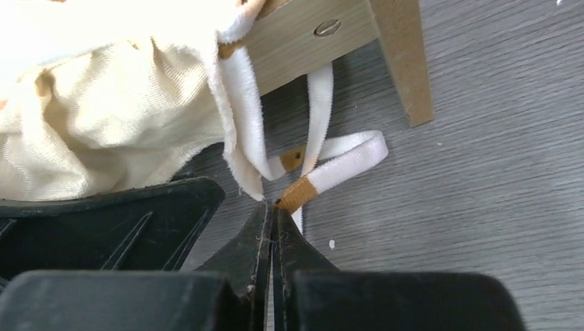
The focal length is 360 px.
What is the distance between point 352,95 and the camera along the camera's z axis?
22.3 cm

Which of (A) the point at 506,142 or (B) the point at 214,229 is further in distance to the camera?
(B) the point at 214,229

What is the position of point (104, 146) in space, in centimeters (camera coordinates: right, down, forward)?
(-7.5, -0.7, 13.9)

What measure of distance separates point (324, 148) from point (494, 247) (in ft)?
0.340

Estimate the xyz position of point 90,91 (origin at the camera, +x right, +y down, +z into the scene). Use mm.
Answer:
(-71, -26, 123)

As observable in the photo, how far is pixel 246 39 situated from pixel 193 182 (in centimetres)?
7.9

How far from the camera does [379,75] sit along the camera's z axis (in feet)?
0.718

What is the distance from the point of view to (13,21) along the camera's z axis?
0.114 m

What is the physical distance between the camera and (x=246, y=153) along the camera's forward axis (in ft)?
0.464

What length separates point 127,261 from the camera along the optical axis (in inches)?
5.75

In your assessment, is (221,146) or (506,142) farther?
(221,146)

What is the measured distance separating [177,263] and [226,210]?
0.086 m

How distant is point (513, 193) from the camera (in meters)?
0.179

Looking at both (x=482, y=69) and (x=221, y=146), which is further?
(x=221, y=146)

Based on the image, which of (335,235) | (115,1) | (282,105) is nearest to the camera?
(115,1)

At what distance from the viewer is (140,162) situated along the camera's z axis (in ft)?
0.544

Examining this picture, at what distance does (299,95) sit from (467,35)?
4.03 inches

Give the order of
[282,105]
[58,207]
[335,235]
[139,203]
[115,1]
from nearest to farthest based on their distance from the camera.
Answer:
[115,1]
[58,207]
[139,203]
[335,235]
[282,105]

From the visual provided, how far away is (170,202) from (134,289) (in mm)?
133

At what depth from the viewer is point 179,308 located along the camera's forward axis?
1.26 inches

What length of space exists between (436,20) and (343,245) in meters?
0.142

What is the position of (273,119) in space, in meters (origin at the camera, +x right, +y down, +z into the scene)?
(-0.013, -0.031, 0.242)

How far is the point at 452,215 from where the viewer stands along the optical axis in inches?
7.39
